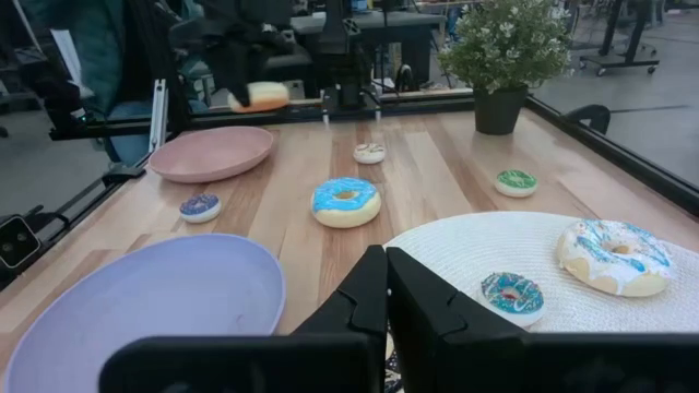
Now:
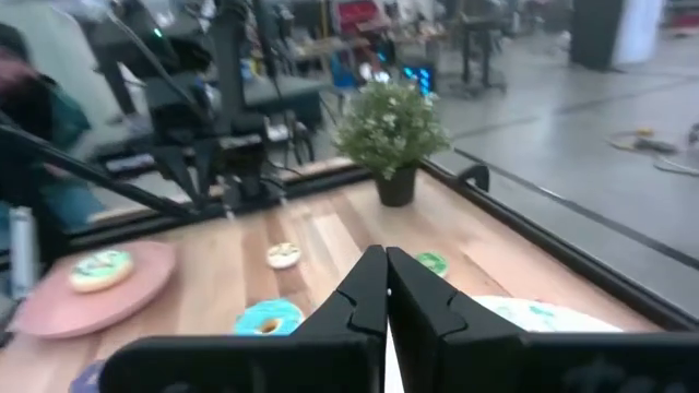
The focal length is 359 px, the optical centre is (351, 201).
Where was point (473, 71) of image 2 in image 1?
[616, 44]
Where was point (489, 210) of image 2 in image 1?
[600, 149]
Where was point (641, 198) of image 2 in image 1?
out of view
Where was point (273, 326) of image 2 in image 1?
[349, 195]
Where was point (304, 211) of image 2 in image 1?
[396, 126]
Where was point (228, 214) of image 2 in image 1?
[324, 118]
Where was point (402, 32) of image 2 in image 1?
out of view
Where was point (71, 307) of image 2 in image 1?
[187, 162]
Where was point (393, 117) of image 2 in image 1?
[511, 26]
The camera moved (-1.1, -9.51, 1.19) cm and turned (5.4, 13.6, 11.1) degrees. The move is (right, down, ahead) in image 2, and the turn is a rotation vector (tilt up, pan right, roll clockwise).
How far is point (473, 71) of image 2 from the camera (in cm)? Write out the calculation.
Same point in image 1: (616, 44)
Lens distortion: small
With the camera's turn undone = (616, 44) rotated by (-5.4, -13.6, -11.1) degrees = (470, 66)
Disparity in y = 66 − 71 = -5 px, too small to triangulate
Depth ≈ 465.8 cm
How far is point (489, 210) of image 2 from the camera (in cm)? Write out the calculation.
Same point in image 1: (600, 149)
Lens distortion: small
With the camera's turn undone = (600, 149) rotated by (-5.4, -13.6, -11.1) degrees = (479, 154)
Disparity in y = 154 − 210 = -56 px
Pixels from centre = 154 − 201 = -47 px
Depth = (focal length × move down − pixels from centre × move ahead) ÷ disparity = (359 × (-9.51) − (-47) × 1.19) ÷ (-56) = (-3414.09 − (-55.93)) ÷ (-56) = -3358.16 ÷ (-56) = 60.0 cm
